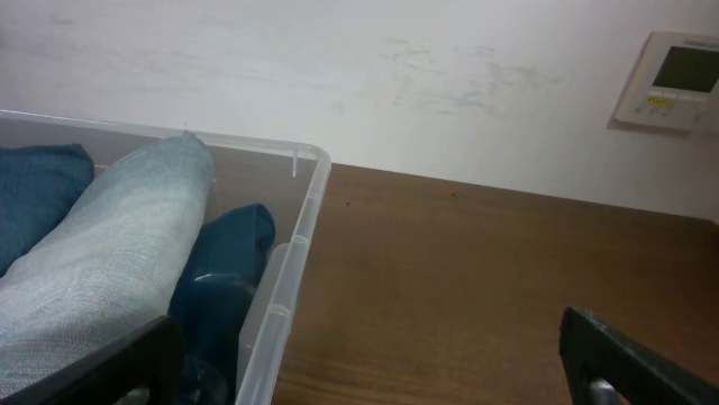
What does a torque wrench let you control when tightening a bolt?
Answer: It lets you control how much turning force is applied to the bolt.
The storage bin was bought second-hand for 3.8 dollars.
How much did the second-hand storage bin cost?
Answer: 3.8 dollars
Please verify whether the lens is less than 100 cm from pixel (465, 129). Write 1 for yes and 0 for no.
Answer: 1
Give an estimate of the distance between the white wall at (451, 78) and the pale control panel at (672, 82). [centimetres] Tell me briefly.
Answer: Straight line: 30.3 cm.
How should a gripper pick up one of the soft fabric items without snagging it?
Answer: Pinch a fold gently and lift slowly.
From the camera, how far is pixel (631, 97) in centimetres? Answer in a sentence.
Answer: That's 52.6 cm.
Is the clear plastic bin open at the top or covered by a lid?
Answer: The bin is open at the top.
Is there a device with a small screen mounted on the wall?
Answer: Yes, there is.
